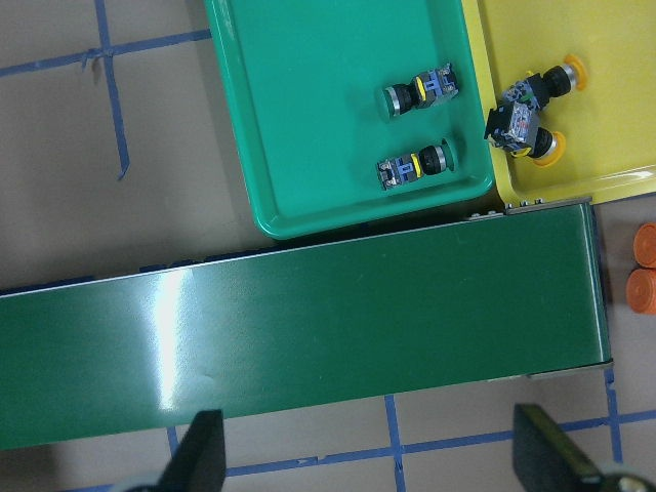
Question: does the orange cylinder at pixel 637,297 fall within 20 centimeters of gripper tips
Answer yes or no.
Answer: No

